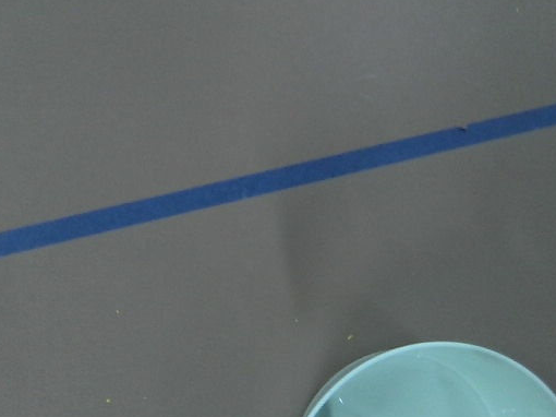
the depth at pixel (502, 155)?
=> Approximately 24.3 cm
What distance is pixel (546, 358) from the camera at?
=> Approximately 23.8 cm
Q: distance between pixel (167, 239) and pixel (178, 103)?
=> Approximately 6.2 cm
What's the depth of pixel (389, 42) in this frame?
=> Approximately 24.1 cm
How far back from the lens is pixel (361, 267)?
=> Approximately 23.3 cm
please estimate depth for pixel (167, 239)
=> Approximately 22.6 cm
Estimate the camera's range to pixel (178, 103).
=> Approximately 23.0 cm
